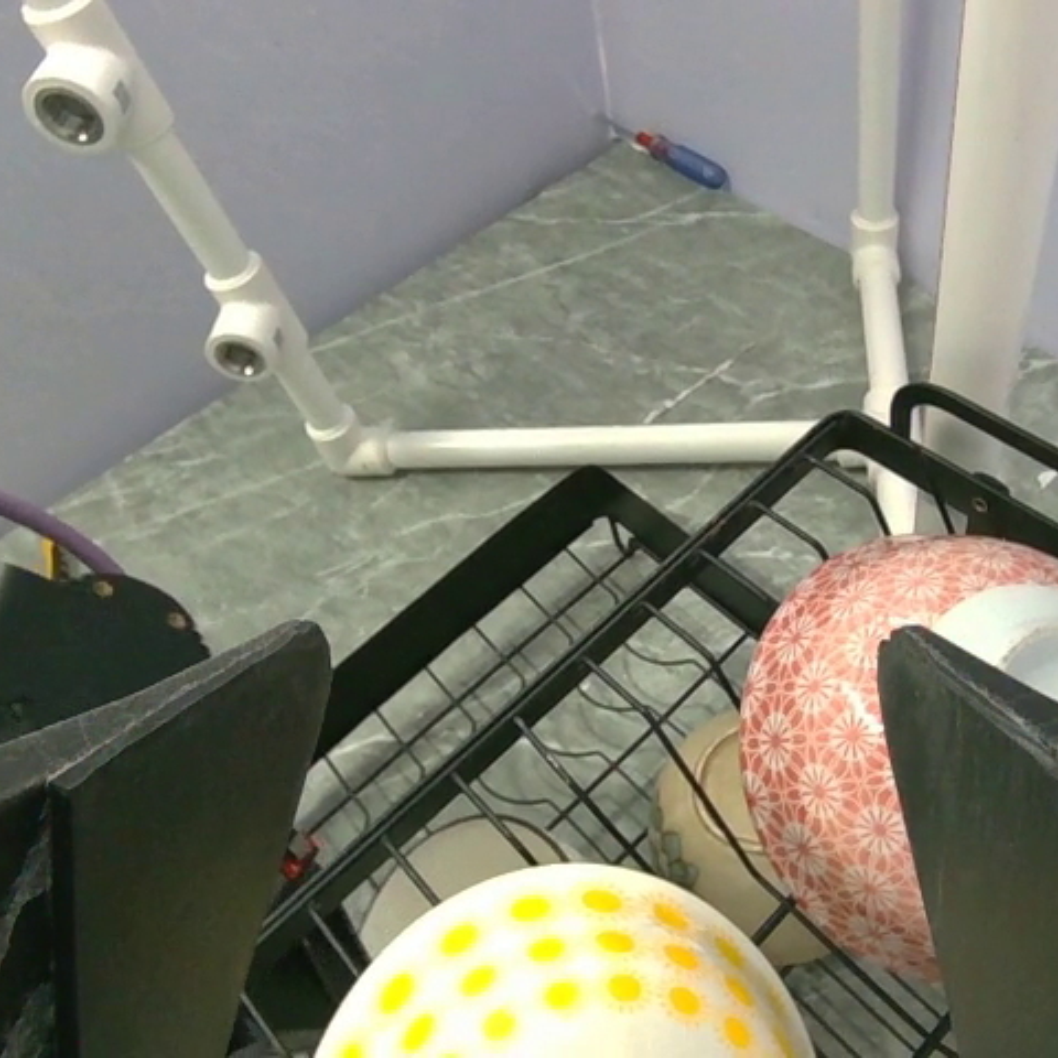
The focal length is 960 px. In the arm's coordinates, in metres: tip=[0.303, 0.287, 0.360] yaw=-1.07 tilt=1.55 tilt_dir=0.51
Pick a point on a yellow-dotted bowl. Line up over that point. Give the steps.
Yellow-dotted bowl: pixel (578, 964)
Going straight down, the gripper lands at: (686, 879)
Offset right in the image ~ -0.018 m
Offset up in the image ~ -0.028 m
Image right, in the arm's axes = (cos(yaw), sin(yaw)) = (cos(-1.07), sin(-1.07)) = (0.480, -0.877)
Image up, in the arm's axes = (-sin(yaw), cos(yaw)) = (0.877, 0.480)
Move = offset right * image right + offset up * image up = -0.018 * (0.480, -0.877) + (-0.028) * (0.877, 0.480) = (-0.033, 0.002) m
New position = tip + move = (0.303, 0.287) + (-0.033, 0.002) = (0.270, 0.289) m
Length of the move = sqrt((-0.033)**2 + 0.002**2) = 0.033 m
Lined up before moving (within 0.02 m)? 0.033 >= 0.02, so no
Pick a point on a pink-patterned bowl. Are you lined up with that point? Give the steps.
Pink-patterned bowl: pixel (981, 589)
Going straight down, the gripper lands at: (686, 879)
Offset right in the image ~ 0.076 m
Offset up in the image ~ 0.049 m
Image right, in the arm's axes = (cos(yaw), sin(yaw)) = (cos(-1.07), sin(-1.07)) = (0.480, -0.877)
Image up, in the arm's axes = (-sin(yaw), cos(yaw)) = (0.877, 0.480)
Move = offset right * image right + offset up * image up = 0.076 * (0.480, -0.877) + 0.049 * (0.877, 0.480) = (0.079, -0.043) m
New position = tip + move = (0.303, 0.287) + (0.079, -0.043) = (0.382, 0.244) m
Length of the move = sqrt(0.079**2 + (-0.043)**2) = 0.090 m
Lined up (within 0.02 m)? 0.090 >= 0.02, so no
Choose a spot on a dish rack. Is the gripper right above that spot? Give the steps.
Dish rack: pixel (638, 605)
Going straight down, the gripper lands at: (686, 879)
Offset right in the image ~ -0.011 m
Offset up in the image ~ 0.073 m
Image right, in the arm's axes = (cos(yaw), sin(yaw)) = (cos(-1.07), sin(-1.07)) = (0.480, -0.877)
Image up, in the arm's axes = (-sin(yaw), cos(yaw)) = (0.877, 0.480)
Move = offset right * image right + offset up * image up = -0.011 * (0.480, -0.877) + 0.073 * (0.877, 0.480) = (0.059, 0.045) m
New position = tip + move = (0.303, 0.287) + (0.059, 0.045) = (0.362, 0.332) m
Length of the move = sqrt(0.059**2 + 0.045**2) = 0.074 m
Lined up (within 0.02 m)? 0.074 >= 0.02, so no
